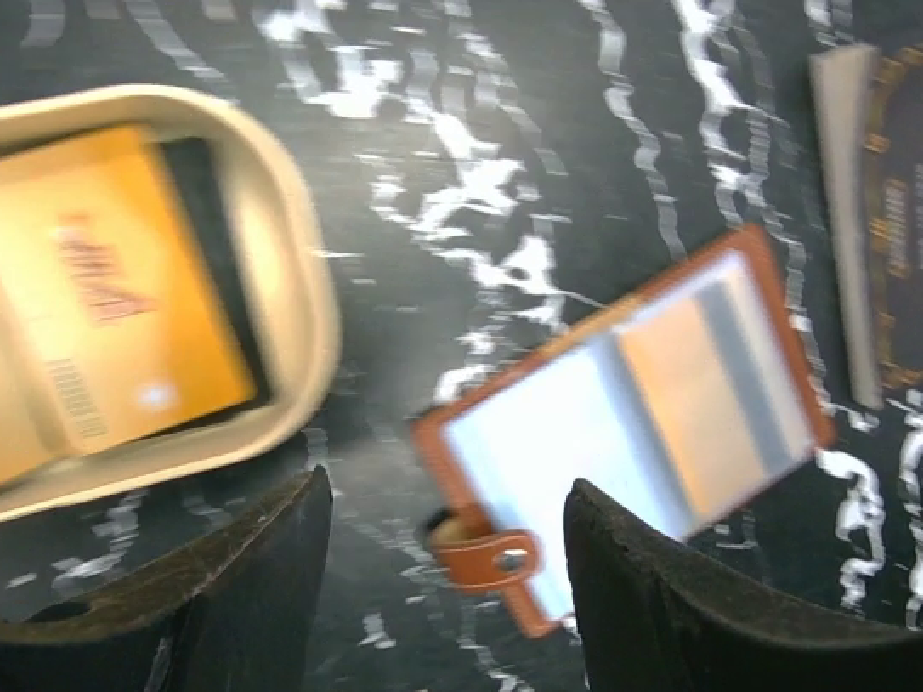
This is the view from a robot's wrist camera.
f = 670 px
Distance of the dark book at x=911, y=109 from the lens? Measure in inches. It's 9.9 in away.
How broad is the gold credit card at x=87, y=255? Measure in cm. About 5.7 cm.
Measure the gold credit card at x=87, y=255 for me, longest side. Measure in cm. It comes to about 8.5 cm.
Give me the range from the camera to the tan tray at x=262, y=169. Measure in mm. 186 mm or so.
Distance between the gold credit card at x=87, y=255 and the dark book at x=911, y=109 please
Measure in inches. The distance is about 11.7 in.
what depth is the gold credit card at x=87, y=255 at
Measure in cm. Looks like 19.0 cm.
